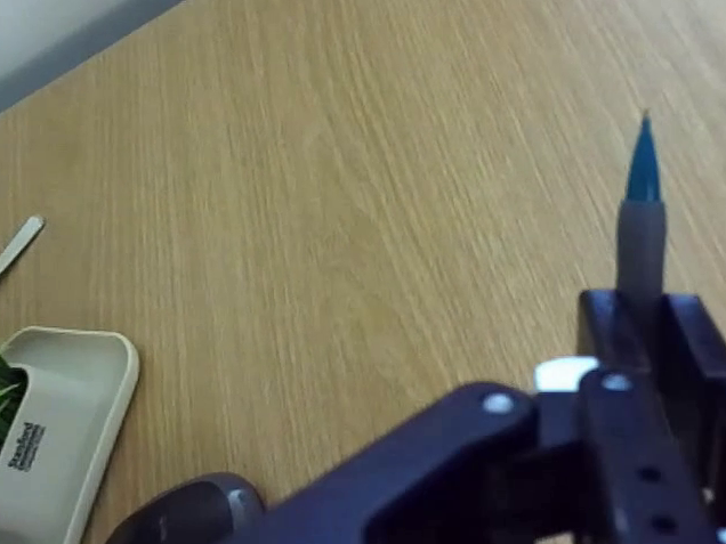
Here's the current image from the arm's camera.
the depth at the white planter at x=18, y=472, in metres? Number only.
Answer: 0.457
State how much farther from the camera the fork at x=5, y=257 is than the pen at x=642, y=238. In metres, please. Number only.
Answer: 0.447
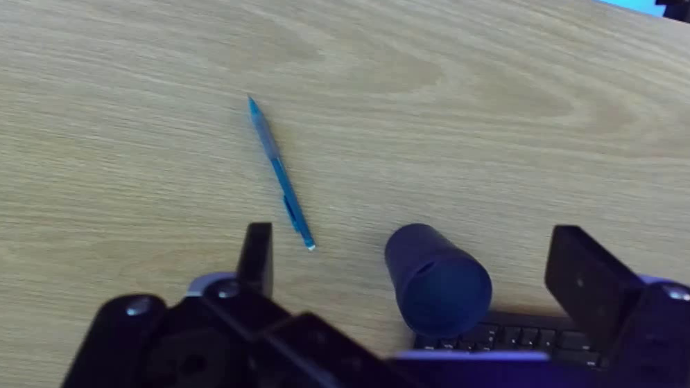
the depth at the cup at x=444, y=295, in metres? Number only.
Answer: 0.401
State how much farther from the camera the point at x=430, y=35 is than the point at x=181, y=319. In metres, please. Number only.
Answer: 0.297
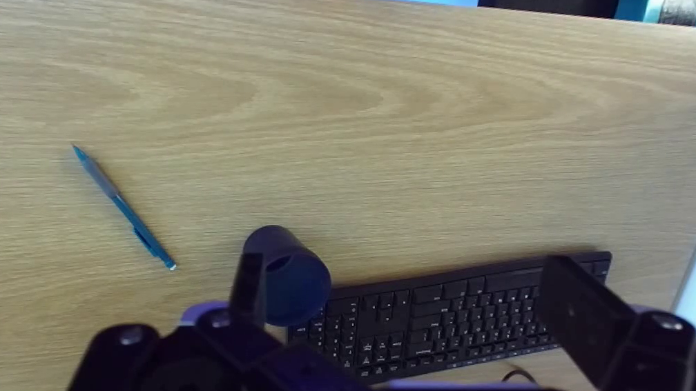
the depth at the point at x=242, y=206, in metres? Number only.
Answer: 0.482
